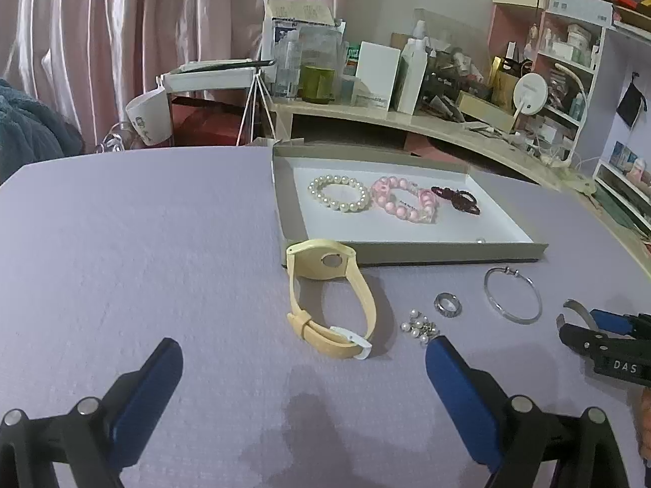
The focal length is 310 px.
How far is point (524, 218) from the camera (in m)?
0.371
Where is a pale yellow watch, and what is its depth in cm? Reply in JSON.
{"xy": [313, 259], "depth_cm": 21.3}
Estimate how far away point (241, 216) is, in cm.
28.7
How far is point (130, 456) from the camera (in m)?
0.059
